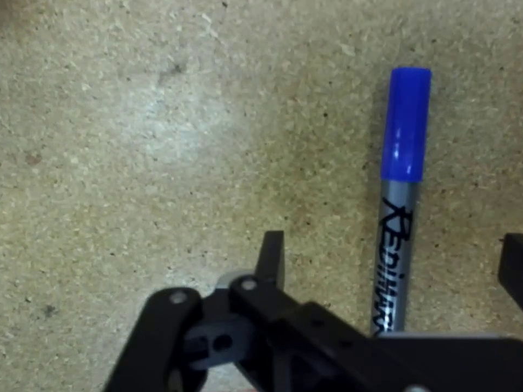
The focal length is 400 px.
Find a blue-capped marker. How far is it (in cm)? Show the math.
Location: (411, 79)
Opposite edges: (380, 200), (416, 203)
Apparent span = √((416 - 380)² + (203 - 200)²) = 36 px
Actual span ≈ 1.3 cm
Distance = focal length × actual span / apparent span = 400 × 1.3 / 36 = 14.4 cm
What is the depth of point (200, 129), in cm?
16.3
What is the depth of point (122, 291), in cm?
17.6
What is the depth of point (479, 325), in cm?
17.4
